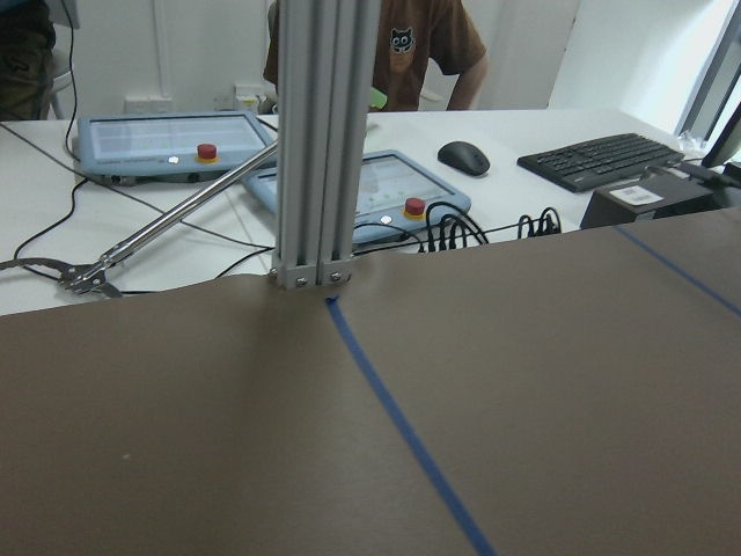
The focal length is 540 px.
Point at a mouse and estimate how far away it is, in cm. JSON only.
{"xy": [461, 155], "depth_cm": 97.9}
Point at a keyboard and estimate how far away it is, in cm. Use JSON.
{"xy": [582, 167], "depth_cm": 103.6}
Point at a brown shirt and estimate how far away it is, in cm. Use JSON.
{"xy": [418, 29], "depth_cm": 137.1}
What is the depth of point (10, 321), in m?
0.389
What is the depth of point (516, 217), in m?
0.865
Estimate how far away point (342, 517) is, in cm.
30.4
